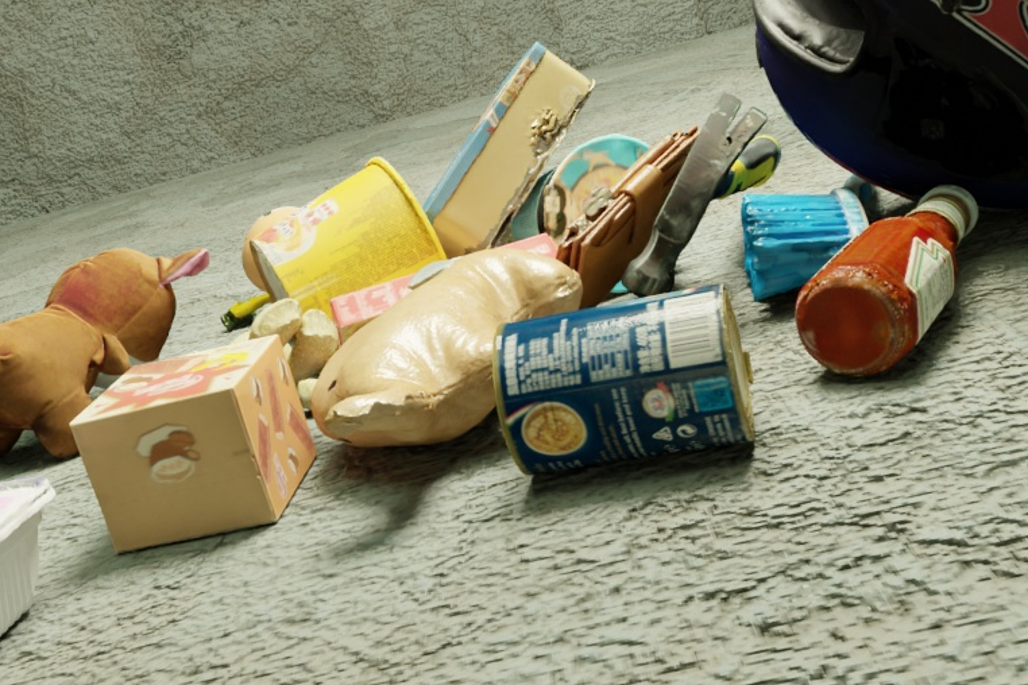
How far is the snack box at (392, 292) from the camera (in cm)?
82.4
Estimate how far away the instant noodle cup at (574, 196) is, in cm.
92.7
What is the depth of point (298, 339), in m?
0.746
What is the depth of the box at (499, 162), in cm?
92.8
